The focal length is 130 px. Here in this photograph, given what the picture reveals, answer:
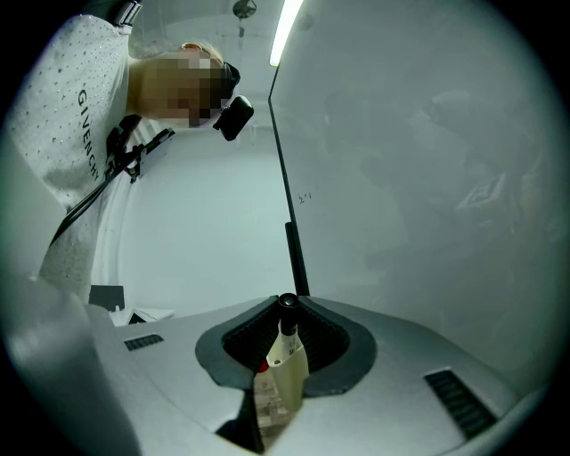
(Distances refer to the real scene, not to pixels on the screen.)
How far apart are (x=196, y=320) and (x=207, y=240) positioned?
2.913 ft

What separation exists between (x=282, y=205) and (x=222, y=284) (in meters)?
1.241

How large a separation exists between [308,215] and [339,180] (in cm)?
8.9

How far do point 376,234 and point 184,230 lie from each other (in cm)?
185.3

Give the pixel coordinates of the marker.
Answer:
[287, 342]

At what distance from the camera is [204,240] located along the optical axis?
145.0 centimetres

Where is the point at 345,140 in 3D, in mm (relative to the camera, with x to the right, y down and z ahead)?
(74, -107, 141)

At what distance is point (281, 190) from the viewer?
1.872 metres

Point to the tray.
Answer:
[287,387]

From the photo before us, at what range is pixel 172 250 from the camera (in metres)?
1.324

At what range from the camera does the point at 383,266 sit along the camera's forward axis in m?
0.108

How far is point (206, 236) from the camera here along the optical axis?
1469 mm

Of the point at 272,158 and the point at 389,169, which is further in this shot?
the point at 272,158

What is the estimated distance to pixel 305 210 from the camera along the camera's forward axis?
0.240m

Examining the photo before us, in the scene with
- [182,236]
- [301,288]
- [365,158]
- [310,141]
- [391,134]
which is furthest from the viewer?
[182,236]

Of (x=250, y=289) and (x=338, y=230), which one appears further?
(x=250, y=289)

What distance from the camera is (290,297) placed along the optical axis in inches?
3.96

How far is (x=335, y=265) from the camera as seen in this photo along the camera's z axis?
173 mm

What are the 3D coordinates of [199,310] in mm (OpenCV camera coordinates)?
(-959, 940, 1227)
